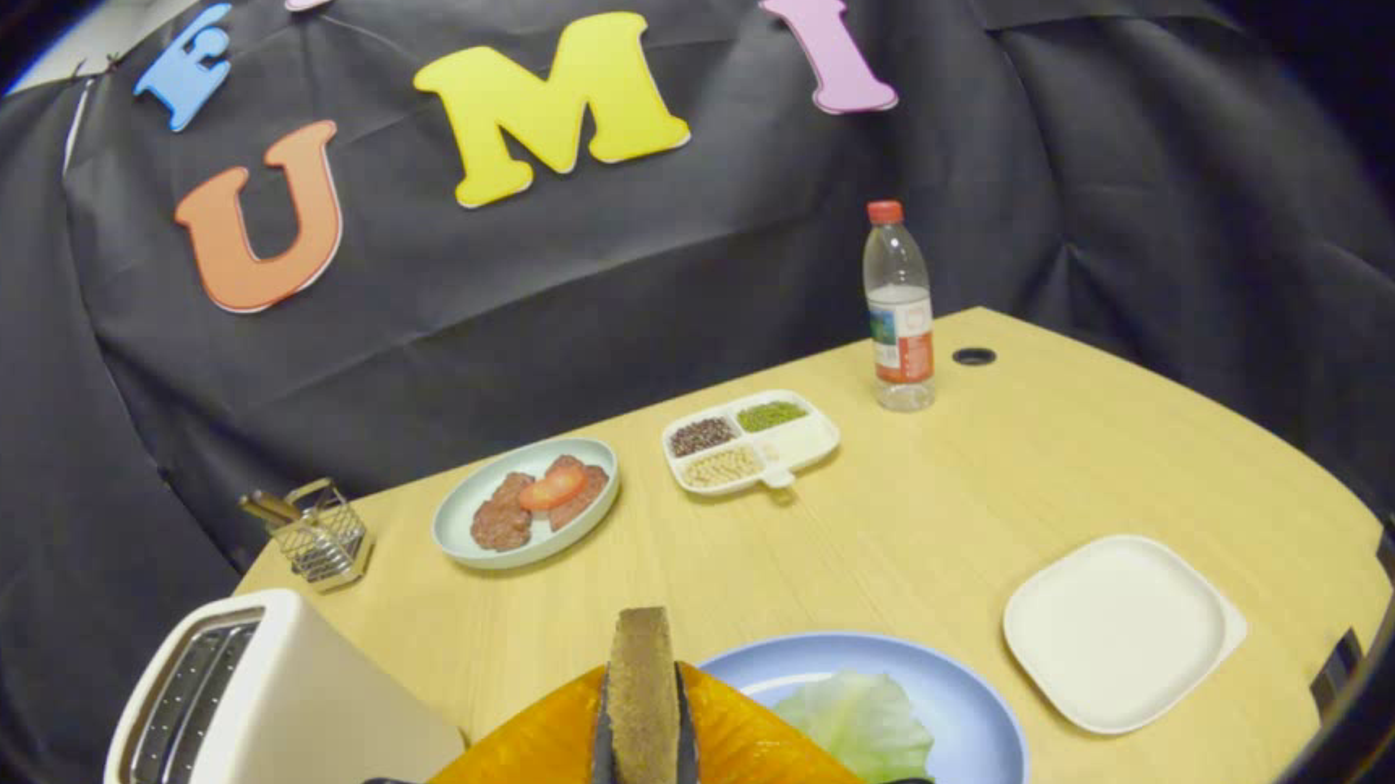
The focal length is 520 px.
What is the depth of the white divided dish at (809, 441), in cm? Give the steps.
Actual span ≈ 17.3 cm
Opposite edges: (671, 470), (832, 421)
Span in pixels = sqrt((832 - 671)^2 + (470 - 421)^2) = 168 px
Distance = focal length * actual span / span in pixels = 520 * 17.3 / 168 = 53.5 cm
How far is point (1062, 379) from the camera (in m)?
0.487
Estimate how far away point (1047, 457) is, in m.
0.374
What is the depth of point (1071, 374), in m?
0.490
